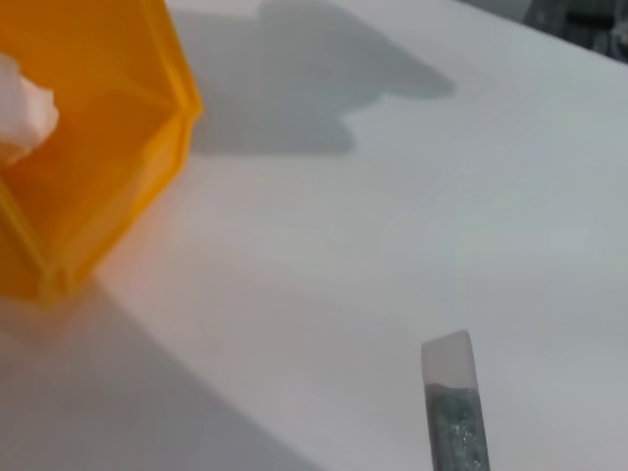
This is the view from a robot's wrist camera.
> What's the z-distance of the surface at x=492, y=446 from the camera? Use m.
0.397 metres
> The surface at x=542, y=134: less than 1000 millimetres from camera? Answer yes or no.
yes
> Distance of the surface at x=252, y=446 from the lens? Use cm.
36.9 centimetres
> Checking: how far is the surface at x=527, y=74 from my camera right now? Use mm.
625 millimetres
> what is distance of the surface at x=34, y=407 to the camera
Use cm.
35.9 centimetres
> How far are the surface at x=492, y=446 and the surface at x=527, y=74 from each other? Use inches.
13.1 inches
